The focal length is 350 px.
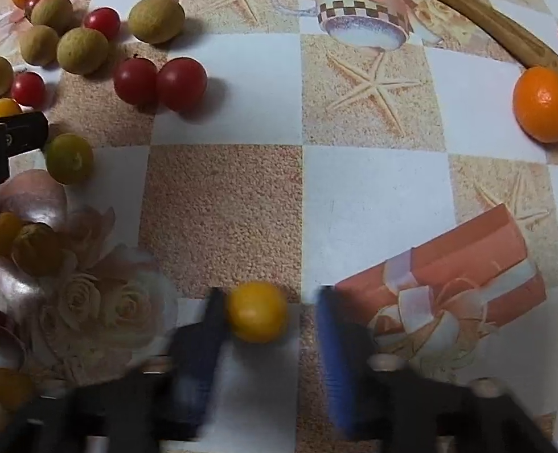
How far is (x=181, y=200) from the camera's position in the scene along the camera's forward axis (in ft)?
0.451

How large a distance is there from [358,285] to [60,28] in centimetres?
21.4

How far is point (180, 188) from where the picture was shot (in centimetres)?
13.9

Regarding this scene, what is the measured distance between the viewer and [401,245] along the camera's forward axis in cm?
13.4

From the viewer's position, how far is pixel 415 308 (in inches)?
5.04

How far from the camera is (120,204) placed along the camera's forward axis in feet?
0.450

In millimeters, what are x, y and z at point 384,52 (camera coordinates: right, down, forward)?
(53, -86, 154)

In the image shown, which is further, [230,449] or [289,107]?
[289,107]

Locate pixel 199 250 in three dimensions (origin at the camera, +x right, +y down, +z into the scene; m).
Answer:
(-0.031, 0.009, 0.133)

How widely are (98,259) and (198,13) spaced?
0.135 metres

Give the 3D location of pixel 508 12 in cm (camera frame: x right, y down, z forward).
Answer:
(15.7, -14.1, 16.5)

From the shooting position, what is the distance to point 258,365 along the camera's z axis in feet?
0.407

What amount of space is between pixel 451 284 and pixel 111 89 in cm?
18.0

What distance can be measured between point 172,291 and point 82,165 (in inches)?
2.56

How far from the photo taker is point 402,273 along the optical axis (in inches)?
5.16

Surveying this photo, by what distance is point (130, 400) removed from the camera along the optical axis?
66mm

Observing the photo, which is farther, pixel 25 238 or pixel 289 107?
pixel 289 107

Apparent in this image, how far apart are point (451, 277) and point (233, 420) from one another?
0.103 metres

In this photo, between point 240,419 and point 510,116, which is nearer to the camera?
point 240,419

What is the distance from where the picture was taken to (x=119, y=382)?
0.072 m

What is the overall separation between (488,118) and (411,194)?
0.212 feet
